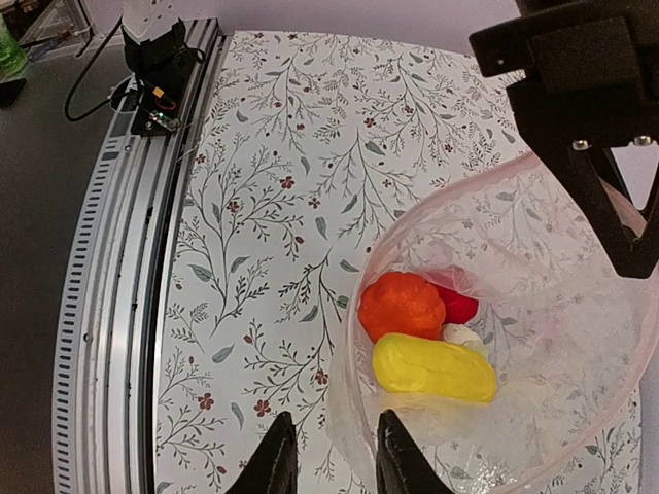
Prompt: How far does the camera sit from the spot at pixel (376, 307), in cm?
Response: 30.6 centimeters.

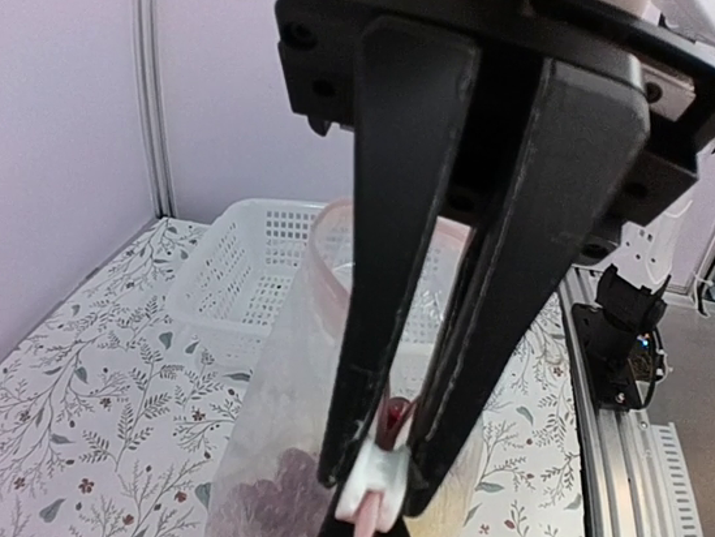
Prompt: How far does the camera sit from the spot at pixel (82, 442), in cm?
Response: 38.1 centimeters.

